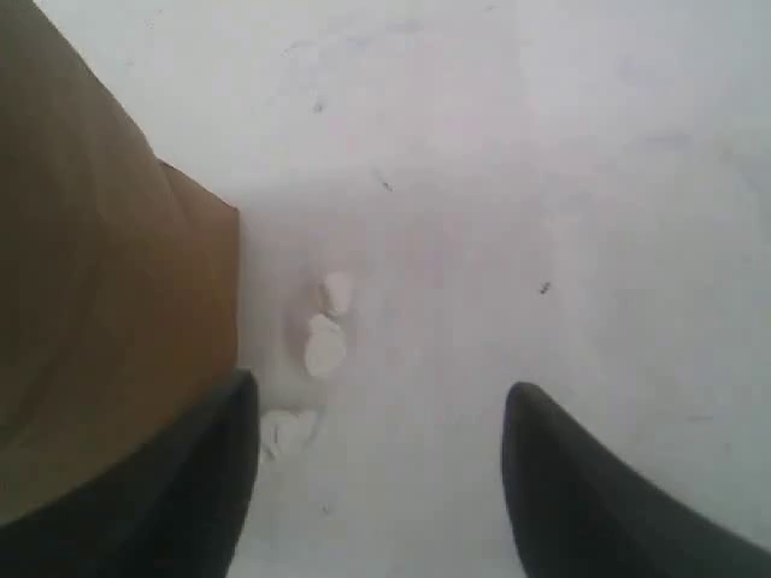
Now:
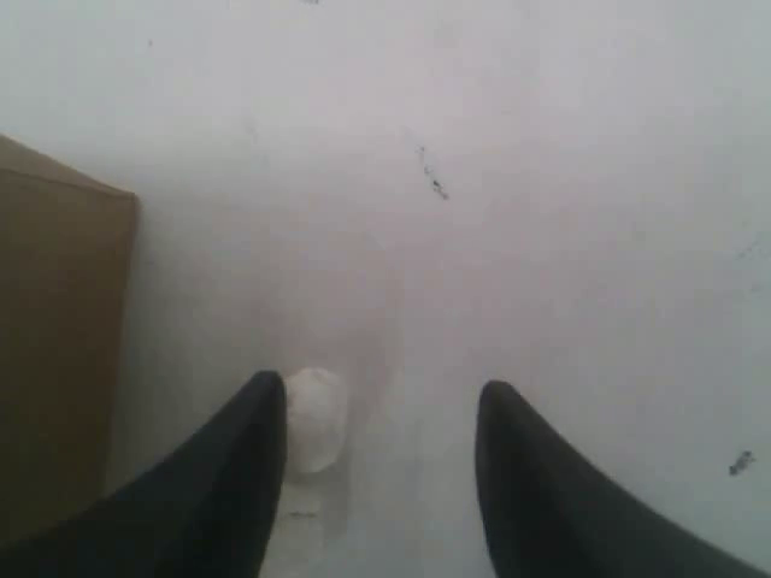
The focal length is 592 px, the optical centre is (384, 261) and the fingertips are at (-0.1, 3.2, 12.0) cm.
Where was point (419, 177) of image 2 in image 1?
[377, 182]
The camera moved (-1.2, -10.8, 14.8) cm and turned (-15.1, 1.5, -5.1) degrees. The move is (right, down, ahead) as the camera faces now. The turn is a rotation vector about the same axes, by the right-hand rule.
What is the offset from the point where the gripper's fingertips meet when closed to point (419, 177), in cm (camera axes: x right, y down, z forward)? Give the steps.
Same point in image 1: (377, 182)
Lens distortion: small
Corrected for the turn = (377, 182) rotated by (15.1, -1.5, 5.1) degrees = (375, 12)
Disparity in y = 12 - 177 = -165 px
Pixels from centre = 12 - 261 = -249 px
Depth = (focal length * move down - pixels from centre * move ahead) / disparity = (592 * (-10.8) - (-249) * 14.8) / (-165) = (-6393.6 - (-3685.2)) / (-165) = -2708.4 / (-165) = 16.4 cm
Right of the camera = (x - centre x) * depth / focal length = (419 - 384) * 16.4 / 592 = 1.0 cm
Down from the camera = (y - centre y) * depth / focal length = (177 - 261) * 16.4 / 592 = -2.3 cm
From the fingertips = (right, down, depth) - fingertips = (1.0, -2.3, 16.4) - (-0.1, 3.2, 12.0) = (1.1, -5.5, 4.4) cm
Between the fingers? no
